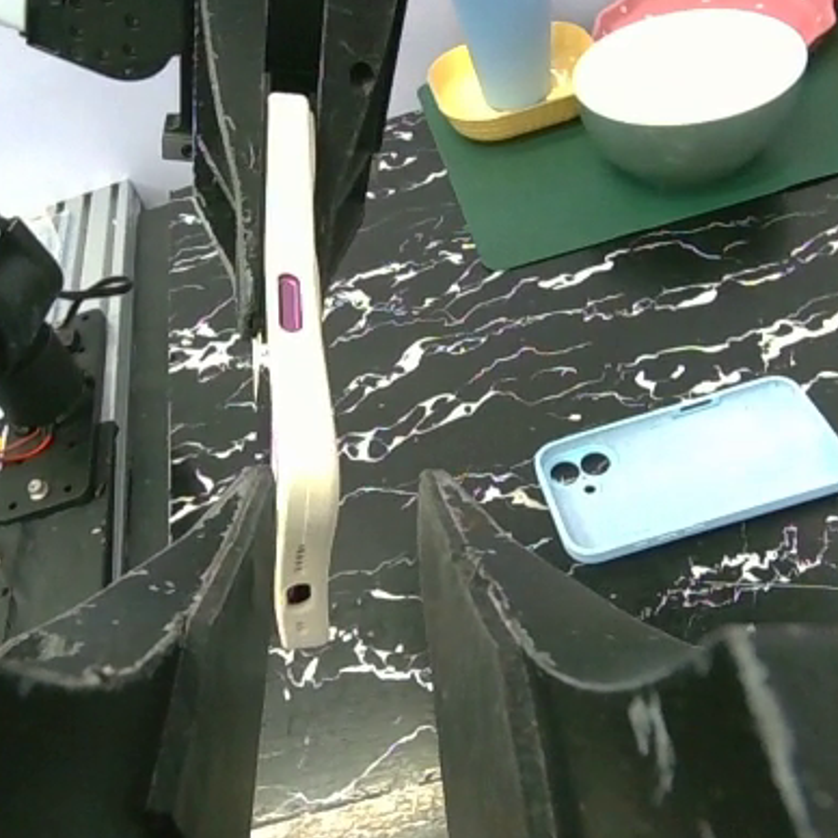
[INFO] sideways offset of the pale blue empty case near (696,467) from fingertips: 0.19m right
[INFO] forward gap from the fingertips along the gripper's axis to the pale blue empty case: 0.17m
